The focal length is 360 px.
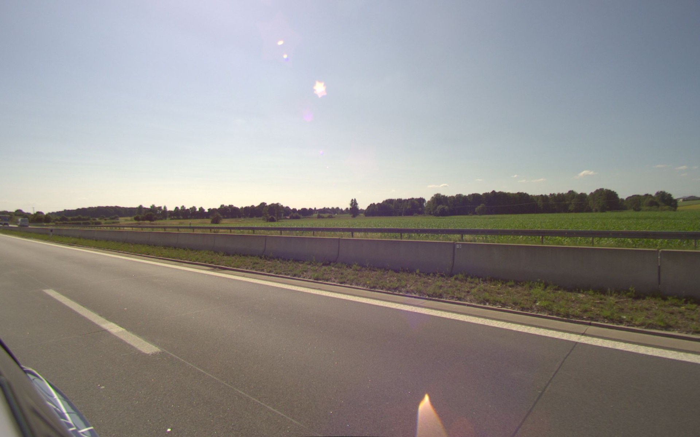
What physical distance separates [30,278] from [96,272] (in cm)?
152

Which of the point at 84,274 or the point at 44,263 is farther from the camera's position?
the point at 44,263

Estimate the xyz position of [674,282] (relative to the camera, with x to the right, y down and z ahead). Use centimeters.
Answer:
(515, 99, 569)

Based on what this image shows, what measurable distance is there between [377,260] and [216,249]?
26.5 feet

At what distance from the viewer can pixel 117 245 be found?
861 inches

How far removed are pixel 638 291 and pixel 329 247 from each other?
7.12 m

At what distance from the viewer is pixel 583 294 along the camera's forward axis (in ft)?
20.2

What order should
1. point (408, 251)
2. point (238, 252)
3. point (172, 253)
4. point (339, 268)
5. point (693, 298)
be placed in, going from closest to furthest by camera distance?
point (693, 298) < point (408, 251) < point (339, 268) < point (238, 252) < point (172, 253)

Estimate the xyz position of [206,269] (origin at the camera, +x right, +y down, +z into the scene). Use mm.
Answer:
(-4488, 1663, 11857)

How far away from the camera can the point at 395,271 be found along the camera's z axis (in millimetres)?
8818

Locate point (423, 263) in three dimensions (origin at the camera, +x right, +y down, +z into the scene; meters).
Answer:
(1.87, 1.07, 8.60)

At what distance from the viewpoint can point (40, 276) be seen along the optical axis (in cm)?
1035

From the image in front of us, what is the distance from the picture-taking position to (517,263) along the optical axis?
285 inches

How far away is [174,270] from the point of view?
11.5 metres

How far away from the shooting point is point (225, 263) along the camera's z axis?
40.8 feet

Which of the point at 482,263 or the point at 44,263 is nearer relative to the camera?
the point at 482,263

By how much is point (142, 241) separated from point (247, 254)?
10573mm

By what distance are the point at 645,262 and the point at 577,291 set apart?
3.62 ft

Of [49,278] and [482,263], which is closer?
[482,263]

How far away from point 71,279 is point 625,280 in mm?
12459

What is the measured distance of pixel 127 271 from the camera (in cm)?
1123

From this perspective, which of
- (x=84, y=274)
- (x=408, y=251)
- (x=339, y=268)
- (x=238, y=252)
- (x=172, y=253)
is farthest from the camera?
(x=172, y=253)

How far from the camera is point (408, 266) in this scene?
878 cm
